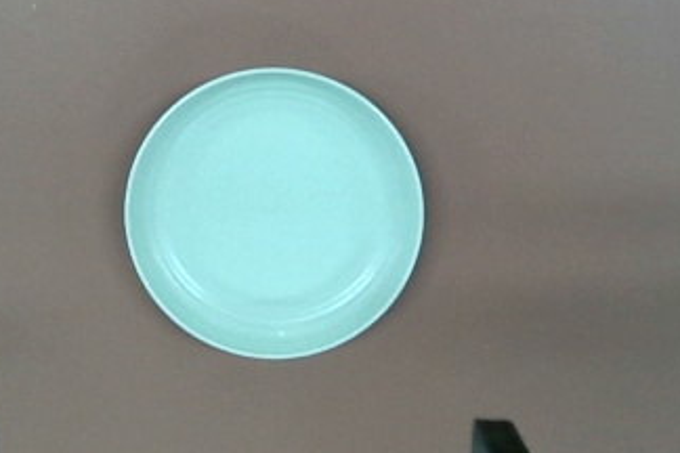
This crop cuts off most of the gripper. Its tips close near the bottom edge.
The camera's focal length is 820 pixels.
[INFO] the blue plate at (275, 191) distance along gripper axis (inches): 16
